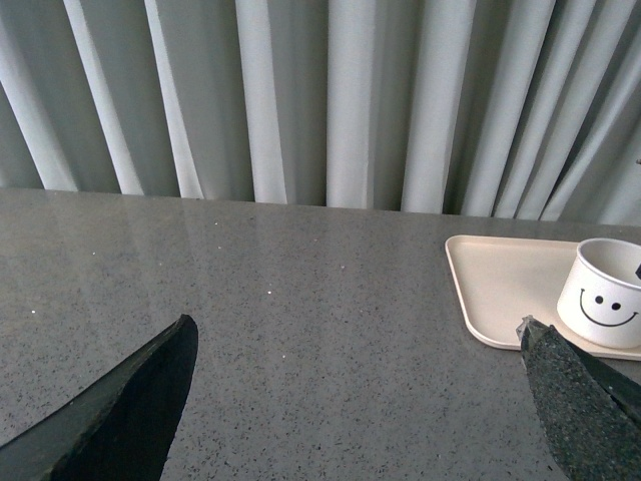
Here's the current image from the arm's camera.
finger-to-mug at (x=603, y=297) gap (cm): 40.3
